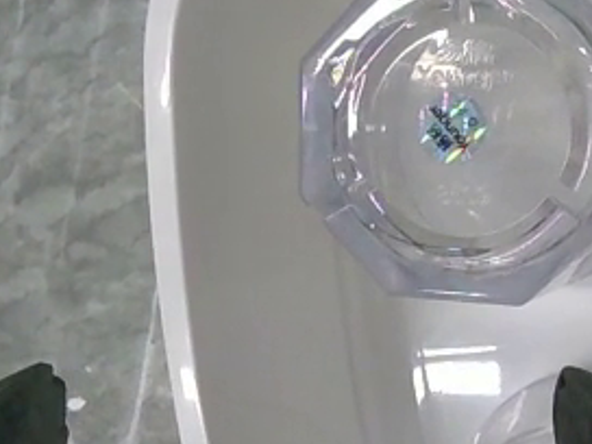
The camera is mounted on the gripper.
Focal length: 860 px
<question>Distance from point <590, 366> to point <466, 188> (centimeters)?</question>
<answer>Just about 10 centimeters.</answer>
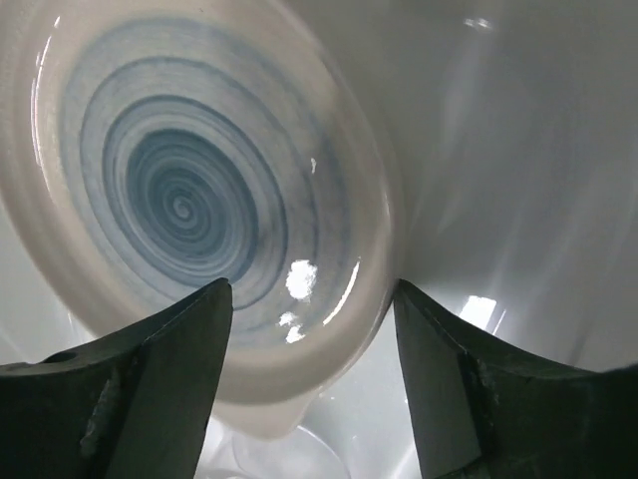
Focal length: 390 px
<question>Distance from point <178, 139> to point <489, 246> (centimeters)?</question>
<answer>Just about 12 centimeters.</answer>
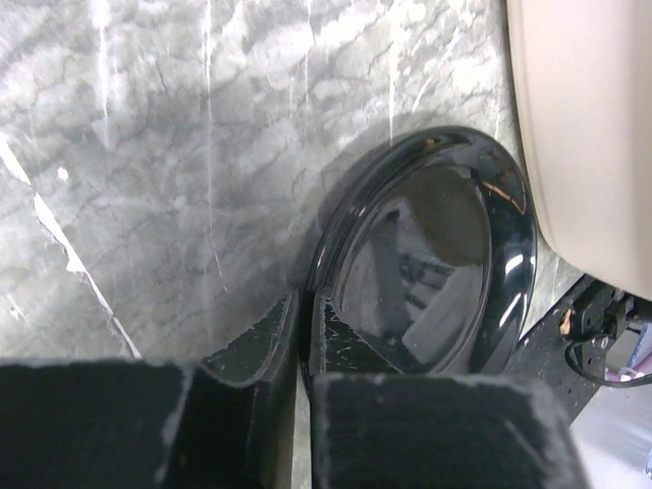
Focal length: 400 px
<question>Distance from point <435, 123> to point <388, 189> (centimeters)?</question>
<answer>Just about 4 centimeters.</answer>
